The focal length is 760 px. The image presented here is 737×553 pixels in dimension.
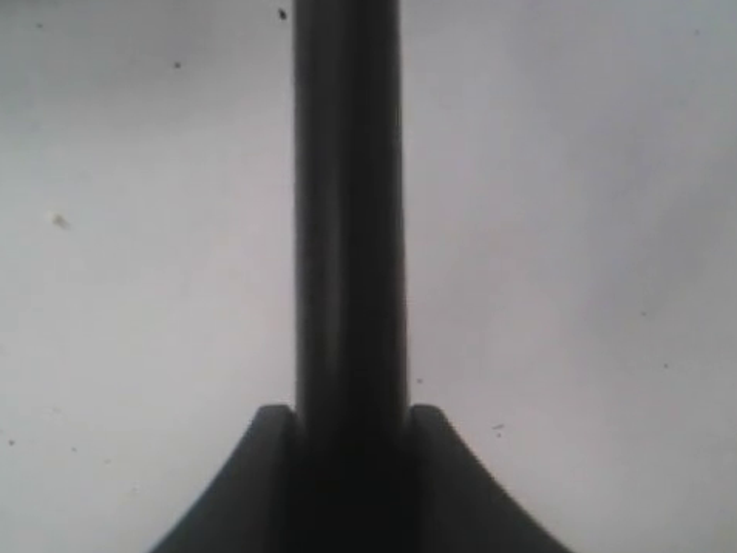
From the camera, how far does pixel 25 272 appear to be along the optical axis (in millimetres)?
131

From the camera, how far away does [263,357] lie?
14.3 centimetres

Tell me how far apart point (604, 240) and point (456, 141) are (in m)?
0.03

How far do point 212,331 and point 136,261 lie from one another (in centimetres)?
1.9

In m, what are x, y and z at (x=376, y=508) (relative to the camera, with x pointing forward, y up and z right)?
(0.100, -0.030, 0.001)

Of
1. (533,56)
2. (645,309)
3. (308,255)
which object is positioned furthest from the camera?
(645,309)

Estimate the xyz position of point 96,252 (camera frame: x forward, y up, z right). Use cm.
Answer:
(13.1, 0.4, -4.7)

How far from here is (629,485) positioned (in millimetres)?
166

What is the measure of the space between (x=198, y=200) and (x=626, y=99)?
7.5 centimetres

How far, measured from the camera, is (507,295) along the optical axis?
0.472ft

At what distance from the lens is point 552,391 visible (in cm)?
15.4

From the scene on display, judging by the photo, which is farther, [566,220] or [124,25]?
[566,220]

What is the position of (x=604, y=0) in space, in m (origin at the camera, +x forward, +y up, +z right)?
(0.125, 0.044, 0.038)

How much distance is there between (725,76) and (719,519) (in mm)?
98

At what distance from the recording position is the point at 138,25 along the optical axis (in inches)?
4.61

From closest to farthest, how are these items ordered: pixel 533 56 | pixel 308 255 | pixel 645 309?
pixel 308 255 < pixel 533 56 < pixel 645 309

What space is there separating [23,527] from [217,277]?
0.07 meters

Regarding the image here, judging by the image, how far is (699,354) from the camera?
0.15 metres

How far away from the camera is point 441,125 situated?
0.425 feet

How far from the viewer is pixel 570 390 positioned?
0.15 metres

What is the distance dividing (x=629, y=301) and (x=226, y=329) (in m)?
0.08

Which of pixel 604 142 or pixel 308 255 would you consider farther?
pixel 604 142
